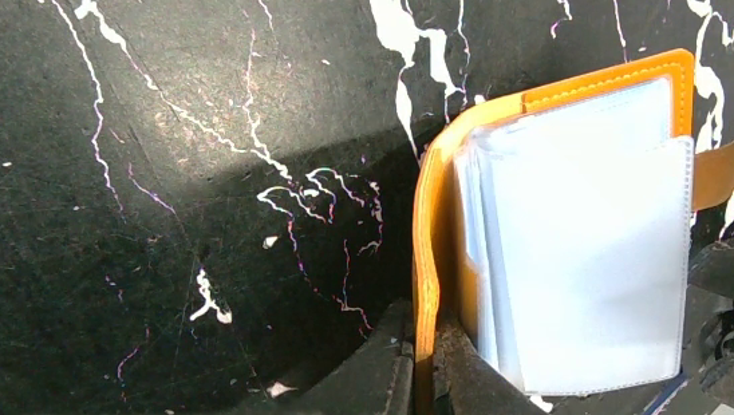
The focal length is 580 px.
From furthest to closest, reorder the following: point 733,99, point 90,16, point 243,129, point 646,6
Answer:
point 733,99 → point 646,6 → point 243,129 → point 90,16

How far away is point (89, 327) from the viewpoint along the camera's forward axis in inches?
4.96

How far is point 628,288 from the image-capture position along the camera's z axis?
178 mm

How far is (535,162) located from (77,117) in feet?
0.370

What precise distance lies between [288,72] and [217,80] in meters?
0.016

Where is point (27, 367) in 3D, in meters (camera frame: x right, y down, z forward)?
(-0.068, 0.032, 0.122)

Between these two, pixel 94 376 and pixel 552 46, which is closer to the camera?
pixel 94 376

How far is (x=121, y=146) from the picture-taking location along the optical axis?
0.395 ft

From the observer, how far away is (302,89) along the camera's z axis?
0.137 metres

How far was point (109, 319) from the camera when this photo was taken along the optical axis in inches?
5.04

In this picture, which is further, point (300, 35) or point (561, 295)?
point (561, 295)

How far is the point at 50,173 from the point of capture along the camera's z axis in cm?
11.5

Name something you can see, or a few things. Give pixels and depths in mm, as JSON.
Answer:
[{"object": "card holder", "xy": [584, 241], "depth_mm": 173}]

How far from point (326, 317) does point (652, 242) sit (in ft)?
0.345

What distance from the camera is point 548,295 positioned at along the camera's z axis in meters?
0.177

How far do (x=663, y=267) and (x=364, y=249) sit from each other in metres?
0.098

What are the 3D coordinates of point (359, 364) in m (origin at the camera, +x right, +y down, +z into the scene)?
(-0.001, 0.027, 0.100)

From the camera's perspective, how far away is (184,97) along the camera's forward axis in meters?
0.124
